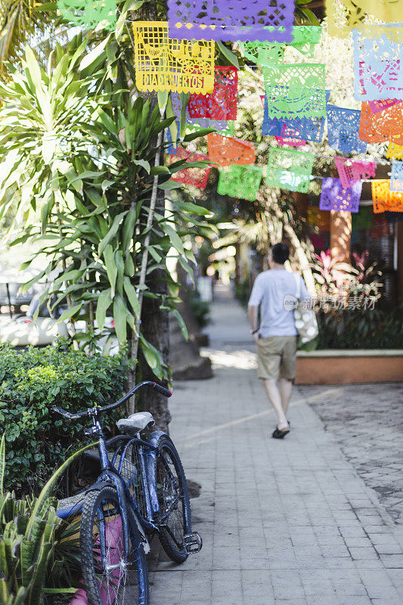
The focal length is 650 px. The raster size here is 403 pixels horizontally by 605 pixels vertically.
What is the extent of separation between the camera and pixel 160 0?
4.78 meters

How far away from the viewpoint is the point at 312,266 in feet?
33.9

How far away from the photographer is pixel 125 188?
4836 millimetres

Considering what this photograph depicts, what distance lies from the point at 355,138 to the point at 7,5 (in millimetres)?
3253

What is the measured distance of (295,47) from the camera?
4.91 meters

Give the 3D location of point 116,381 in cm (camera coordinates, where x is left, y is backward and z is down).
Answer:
(56, -433, 53)

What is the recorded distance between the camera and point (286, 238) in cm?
1070

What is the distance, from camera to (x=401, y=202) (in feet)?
23.8

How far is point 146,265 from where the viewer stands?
4809mm

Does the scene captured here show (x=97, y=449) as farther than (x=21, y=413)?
Yes

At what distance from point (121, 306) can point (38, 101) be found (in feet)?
5.41

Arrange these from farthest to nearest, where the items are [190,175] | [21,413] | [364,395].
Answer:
1. [364,395]
2. [190,175]
3. [21,413]

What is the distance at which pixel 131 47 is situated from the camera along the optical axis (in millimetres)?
4910

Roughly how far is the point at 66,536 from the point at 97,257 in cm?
225

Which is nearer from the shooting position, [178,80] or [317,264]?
[178,80]

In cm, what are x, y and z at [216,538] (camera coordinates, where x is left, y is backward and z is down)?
(-10, -450, 163)

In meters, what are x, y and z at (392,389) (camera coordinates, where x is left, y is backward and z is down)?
(-2.73, -9.34, 1.25)

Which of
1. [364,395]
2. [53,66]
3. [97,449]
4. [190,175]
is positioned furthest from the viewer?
[364,395]

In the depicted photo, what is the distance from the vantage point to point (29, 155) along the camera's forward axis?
497 centimetres

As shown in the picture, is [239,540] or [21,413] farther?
[239,540]

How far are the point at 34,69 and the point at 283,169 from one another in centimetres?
302

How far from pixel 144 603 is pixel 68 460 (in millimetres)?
839

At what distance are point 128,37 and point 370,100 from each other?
1870mm
